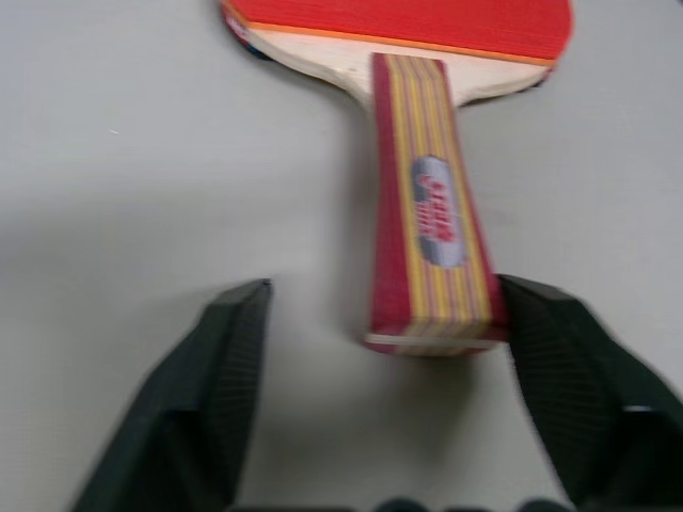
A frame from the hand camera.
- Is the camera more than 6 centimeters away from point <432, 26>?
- Yes
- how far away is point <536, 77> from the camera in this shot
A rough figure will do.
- Point <536, 77> sits about 15 centimeters away.
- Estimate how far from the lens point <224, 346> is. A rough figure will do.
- Roughly 7 centimeters.
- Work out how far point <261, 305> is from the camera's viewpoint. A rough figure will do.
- That's 9 centimeters.
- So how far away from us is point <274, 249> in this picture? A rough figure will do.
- The camera is 11 centimeters from point <274, 249>.
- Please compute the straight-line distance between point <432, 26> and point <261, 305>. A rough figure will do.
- Looks like 11 centimeters.
